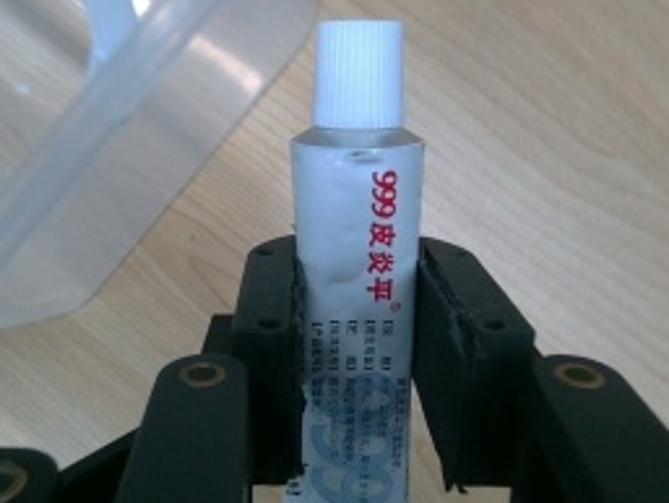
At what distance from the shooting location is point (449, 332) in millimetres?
85

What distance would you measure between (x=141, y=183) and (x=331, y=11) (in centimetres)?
9.9

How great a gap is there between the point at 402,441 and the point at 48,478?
65mm

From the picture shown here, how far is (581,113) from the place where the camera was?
218mm

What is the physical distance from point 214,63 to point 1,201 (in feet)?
0.393

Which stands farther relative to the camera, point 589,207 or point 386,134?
point 589,207

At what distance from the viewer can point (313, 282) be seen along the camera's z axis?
0.095 metres

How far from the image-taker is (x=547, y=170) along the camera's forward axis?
0.712ft

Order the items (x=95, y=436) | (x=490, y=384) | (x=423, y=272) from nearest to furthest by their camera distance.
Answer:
1. (x=490, y=384)
2. (x=423, y=272)
3. (x=95, y=436)

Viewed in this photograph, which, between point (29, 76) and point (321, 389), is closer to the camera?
point (321, 389)

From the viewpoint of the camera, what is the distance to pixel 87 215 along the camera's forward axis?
0.213 m

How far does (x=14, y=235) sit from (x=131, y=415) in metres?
0.114

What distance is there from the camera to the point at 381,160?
89 mm

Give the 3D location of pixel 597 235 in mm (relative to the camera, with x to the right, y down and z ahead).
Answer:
(98, -6, 216)

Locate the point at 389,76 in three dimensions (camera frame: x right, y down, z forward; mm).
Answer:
(9, -28, 93)

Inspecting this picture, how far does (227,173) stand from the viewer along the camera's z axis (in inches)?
8.48

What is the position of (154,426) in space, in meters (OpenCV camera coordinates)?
(-0.020, 0.020, 0.063)

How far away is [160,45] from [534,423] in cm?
10.2

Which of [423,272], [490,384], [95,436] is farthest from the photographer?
[95,436]

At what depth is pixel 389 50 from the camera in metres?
0.091

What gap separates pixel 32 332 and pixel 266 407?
0.560 feet

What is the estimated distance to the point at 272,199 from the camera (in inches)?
8.48

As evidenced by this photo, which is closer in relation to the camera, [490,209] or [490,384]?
[490,384]
